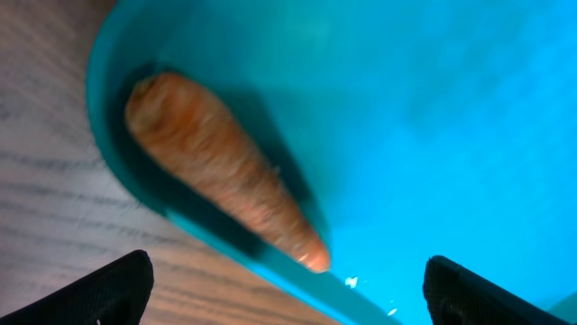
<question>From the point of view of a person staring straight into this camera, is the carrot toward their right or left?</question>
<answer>Right</answer>
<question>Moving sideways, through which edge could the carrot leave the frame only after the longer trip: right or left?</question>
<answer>Right</answer>
